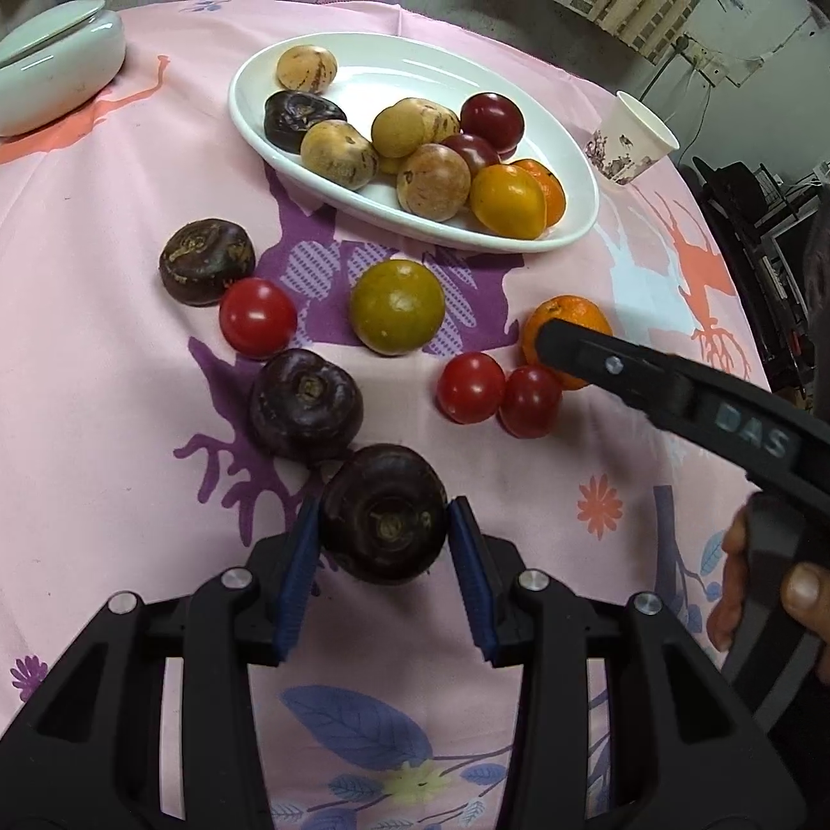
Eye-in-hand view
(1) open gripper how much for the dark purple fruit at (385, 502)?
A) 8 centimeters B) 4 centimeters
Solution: B
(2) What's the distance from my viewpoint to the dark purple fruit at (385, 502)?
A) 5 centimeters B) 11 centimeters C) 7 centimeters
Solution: B
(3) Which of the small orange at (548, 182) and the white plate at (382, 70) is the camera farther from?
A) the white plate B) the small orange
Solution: A
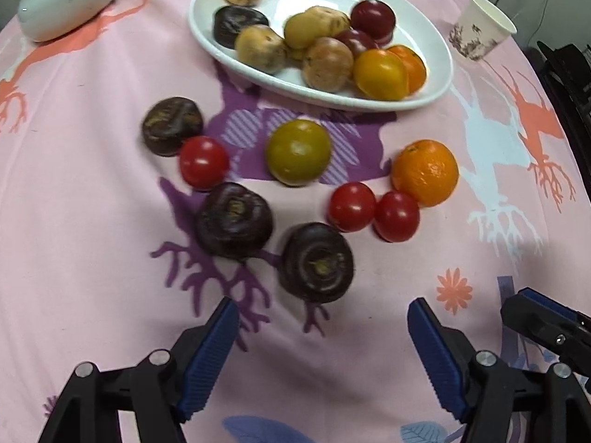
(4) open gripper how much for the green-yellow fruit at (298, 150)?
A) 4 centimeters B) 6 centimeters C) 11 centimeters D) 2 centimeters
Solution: A
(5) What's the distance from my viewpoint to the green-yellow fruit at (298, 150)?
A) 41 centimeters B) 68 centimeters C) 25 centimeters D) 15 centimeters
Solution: D
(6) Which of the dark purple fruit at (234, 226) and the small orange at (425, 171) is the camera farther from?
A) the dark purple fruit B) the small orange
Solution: B
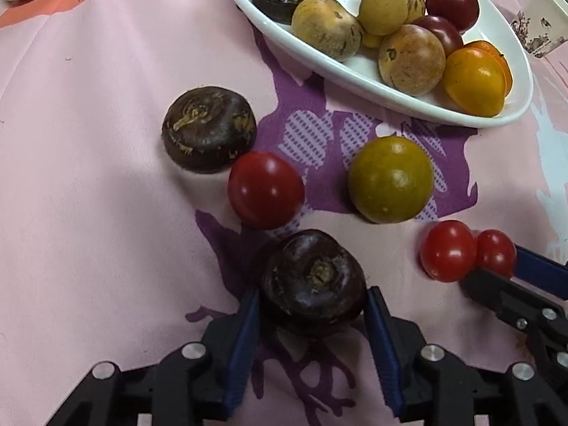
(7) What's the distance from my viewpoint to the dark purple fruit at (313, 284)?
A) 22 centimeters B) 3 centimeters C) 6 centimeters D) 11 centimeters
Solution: D
